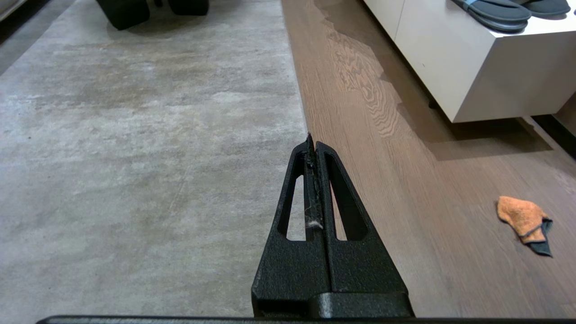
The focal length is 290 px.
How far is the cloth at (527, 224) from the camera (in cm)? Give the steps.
Actual span: about 10.1 cm
Edges: (517, 235), (543, 210)
Span in pixels = sqrt((543 - 517)^2 + (235 - 210)^2) = 36 px
Distance = focal length * actual span / span in pixels = 290 * 10.1 / 36 = 81.4 cm
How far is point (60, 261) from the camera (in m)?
0.812
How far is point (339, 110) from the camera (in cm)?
120.5
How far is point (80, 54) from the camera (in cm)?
154.4
